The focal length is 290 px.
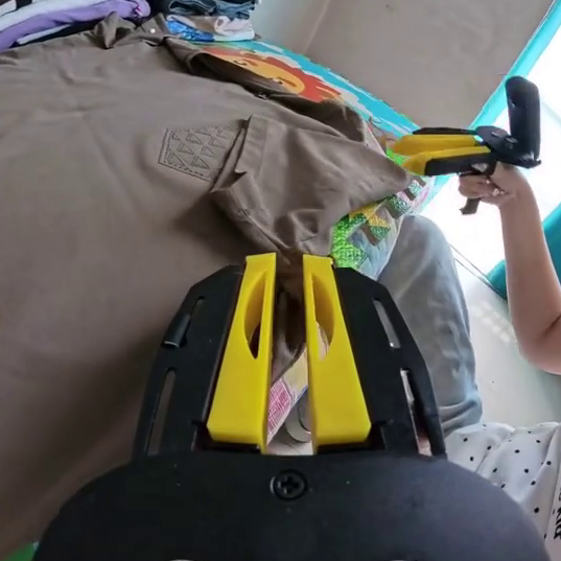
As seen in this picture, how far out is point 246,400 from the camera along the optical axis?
71 millimetres

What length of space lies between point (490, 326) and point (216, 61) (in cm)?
203.5

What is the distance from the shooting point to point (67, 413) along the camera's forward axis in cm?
13.2

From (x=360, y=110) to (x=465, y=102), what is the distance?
1.210 metres

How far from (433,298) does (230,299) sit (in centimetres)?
46.5

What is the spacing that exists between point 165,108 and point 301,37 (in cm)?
166.1

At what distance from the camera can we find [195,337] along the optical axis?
0.281 feet

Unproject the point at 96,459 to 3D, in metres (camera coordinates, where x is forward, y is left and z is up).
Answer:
(0.128, 0.101, -0.099)

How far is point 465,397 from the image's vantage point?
0.427m

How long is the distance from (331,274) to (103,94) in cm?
40.9

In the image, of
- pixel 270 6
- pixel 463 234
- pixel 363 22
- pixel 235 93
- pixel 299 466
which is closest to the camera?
pixel 299 466

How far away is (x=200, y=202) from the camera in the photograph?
24.9 centimetres

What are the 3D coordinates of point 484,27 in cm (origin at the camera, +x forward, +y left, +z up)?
(97.5, -110.3, 135.4)

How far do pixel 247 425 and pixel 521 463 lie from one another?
368 millimetres

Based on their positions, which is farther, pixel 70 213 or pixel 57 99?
pixel 57 99

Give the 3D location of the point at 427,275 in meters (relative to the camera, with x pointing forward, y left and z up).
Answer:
(0.476, -0.257, 0.006)

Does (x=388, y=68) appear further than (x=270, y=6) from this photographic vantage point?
Yes

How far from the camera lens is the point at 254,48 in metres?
0.721

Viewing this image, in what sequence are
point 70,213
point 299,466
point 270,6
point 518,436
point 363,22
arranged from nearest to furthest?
point 299,466, point 70,213, point 518,436, point 270,6, point 363,22

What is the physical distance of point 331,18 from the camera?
1.339 meters

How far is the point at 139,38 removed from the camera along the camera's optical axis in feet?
1.495

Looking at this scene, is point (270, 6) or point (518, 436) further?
point (270, 6)

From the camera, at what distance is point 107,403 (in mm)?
145
